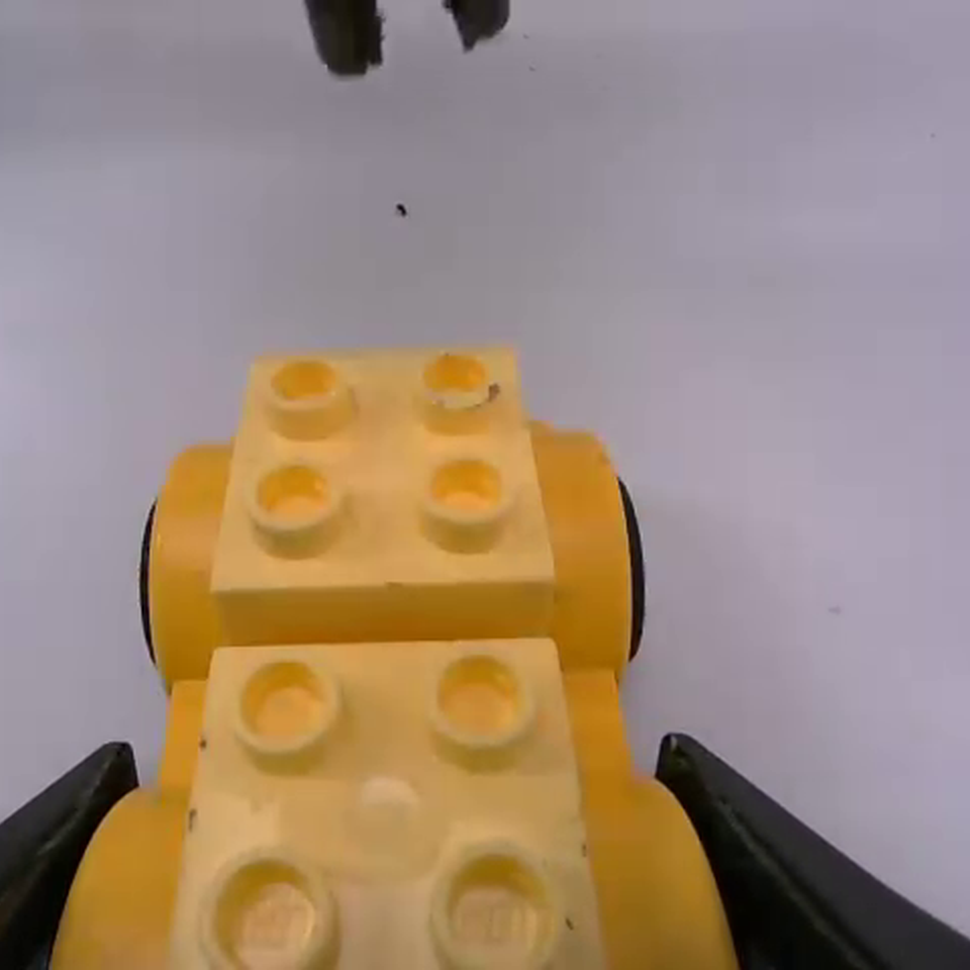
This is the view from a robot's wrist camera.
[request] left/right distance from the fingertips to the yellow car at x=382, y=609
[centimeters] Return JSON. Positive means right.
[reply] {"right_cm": -0.2}
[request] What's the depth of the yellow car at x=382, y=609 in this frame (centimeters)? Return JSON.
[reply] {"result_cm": 7.4}
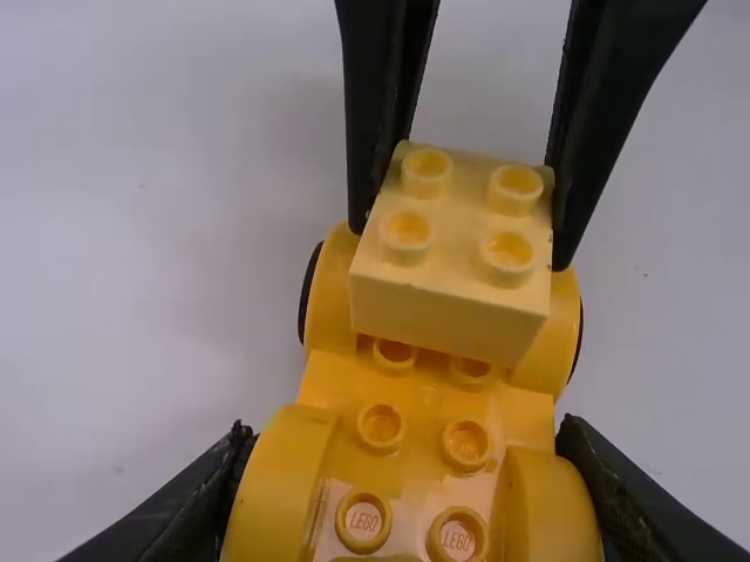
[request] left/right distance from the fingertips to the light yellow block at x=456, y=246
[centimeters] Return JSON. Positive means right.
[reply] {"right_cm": 1.2}
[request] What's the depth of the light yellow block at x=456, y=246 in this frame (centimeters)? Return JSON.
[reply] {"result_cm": 8.0}
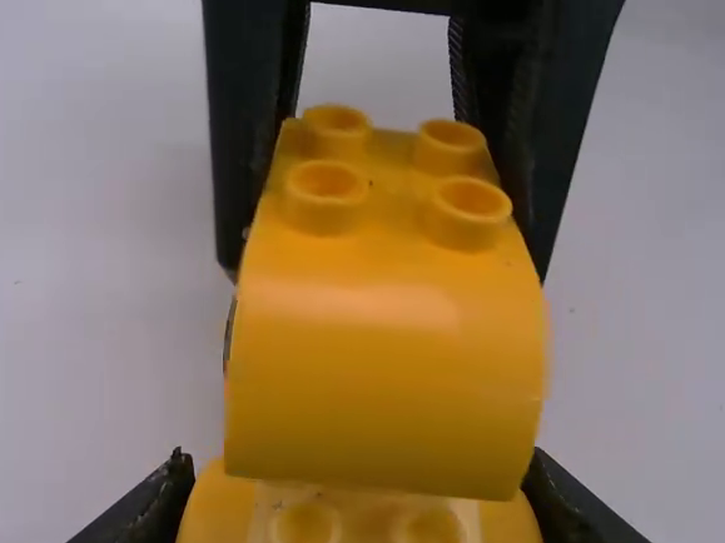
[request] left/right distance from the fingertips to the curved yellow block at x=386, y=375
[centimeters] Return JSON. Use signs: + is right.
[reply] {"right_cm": 0.5}
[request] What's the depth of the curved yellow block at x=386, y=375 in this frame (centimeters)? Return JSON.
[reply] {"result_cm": 5.1}
